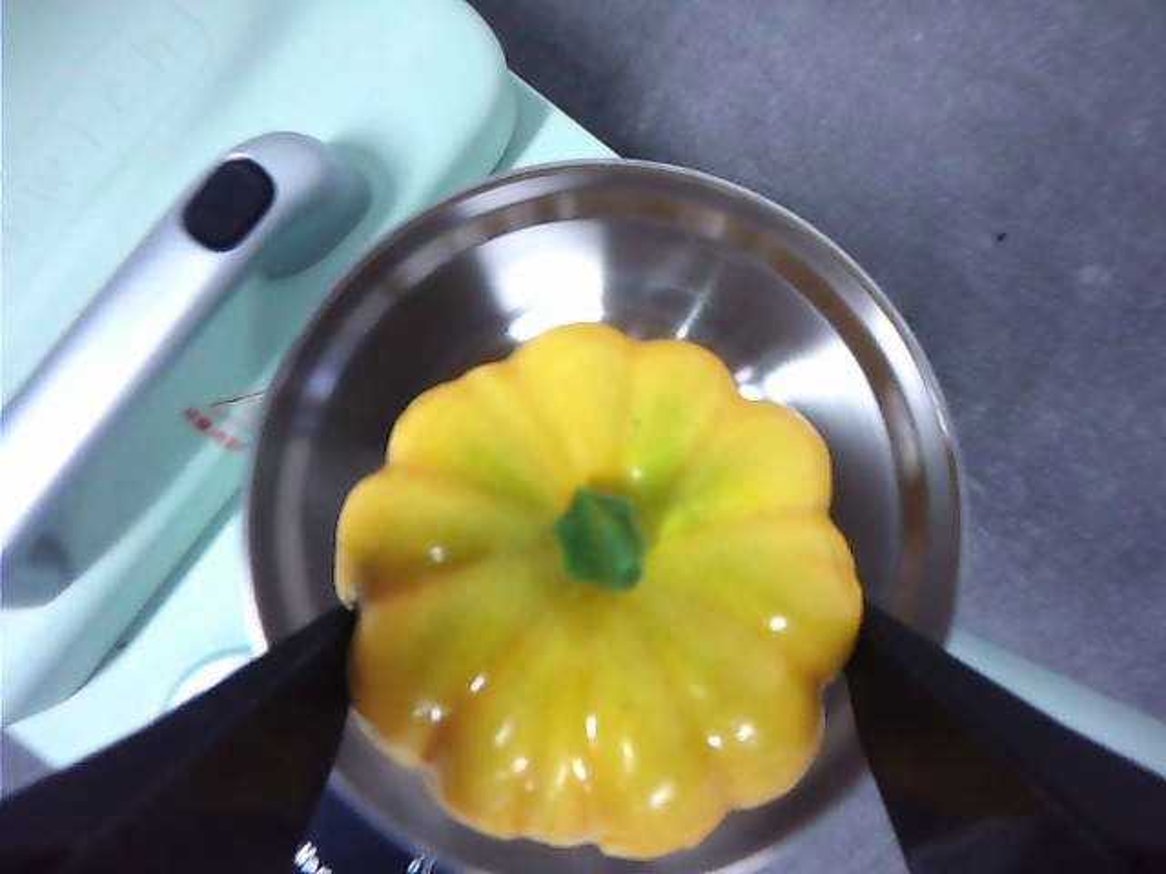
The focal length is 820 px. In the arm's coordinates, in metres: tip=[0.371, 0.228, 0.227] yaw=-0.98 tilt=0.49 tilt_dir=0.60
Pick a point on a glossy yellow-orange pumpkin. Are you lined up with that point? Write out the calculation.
Glossy yellow-orange pumpkin: at (596, 569)
Spot straight below the gripper: (604, 631)
Gap right in the picture ≈ -0.001 m
Gap up in the picture ≈ 0.011 m
Picture right, in the arm's axes = (cos(yaw), sin(yaw)) = (cos(-0.98), sin(-0.98)) = (0.557, -0.830)
Picture up, in the arm's axes = (-sin(yaw), cos(yaw)) = (0.830, 0.557)
Move = gap right × picture right + gap up × picture up = -0.001 × (0.557, -0.830) + 0.011 × (0.830, 0.557) = (0.009, 0.007) m
Goal = tip + move = (0.371, 0.228) + (0.009, 0.007) = (0.380, 0.235) m
Distance to move = √(0.009² + 0.007²) = 0.011 m
Lined up (within 0.02 m)? 0.011 < 0.02, so yes
